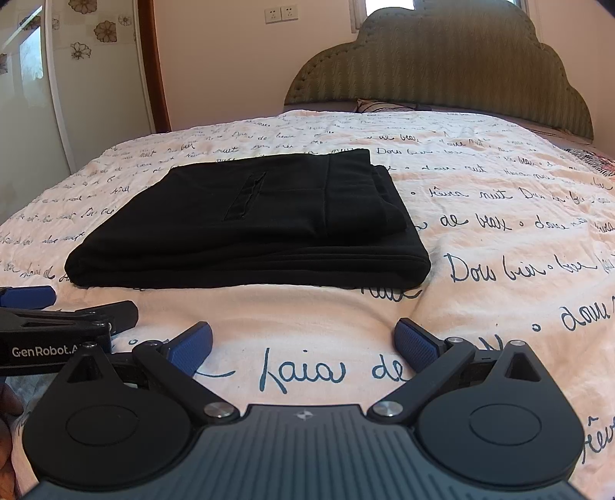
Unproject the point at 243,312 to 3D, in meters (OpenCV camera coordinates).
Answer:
(-0.033, 0.029, 0.151)

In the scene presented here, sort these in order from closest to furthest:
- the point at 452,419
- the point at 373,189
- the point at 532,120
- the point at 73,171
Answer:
the point at 452,419, the point at 373,189, the point at 73,171, the point at 532,120

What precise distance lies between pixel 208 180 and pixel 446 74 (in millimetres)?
1508

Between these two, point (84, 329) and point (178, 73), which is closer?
point (84, 329)

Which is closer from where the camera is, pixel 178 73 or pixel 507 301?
pixel 507 301

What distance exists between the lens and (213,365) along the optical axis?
0.413ft

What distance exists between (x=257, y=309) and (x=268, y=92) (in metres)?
1.54

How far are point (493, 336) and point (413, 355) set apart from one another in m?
0.05

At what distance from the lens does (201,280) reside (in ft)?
0.56

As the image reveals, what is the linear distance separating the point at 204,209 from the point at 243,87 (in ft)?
4.83

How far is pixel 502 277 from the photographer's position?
15.2 centimetres

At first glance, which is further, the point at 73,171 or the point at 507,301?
the point at 73,171

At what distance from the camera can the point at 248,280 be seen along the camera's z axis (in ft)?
0.55

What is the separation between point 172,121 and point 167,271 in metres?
1.73

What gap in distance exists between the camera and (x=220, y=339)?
0.14 metres

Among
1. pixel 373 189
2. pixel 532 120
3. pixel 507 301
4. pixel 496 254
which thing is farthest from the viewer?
pixel 532 120

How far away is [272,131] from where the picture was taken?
532 mm

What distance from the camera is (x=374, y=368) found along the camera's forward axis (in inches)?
4.69

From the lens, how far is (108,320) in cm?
12.9

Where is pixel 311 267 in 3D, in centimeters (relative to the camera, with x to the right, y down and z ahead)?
(0.4, 0.5, 17.0)

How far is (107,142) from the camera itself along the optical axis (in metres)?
1.03

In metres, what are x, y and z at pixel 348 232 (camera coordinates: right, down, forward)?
(0.028, -0.017, 0.186)

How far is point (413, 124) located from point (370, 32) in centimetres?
102.0
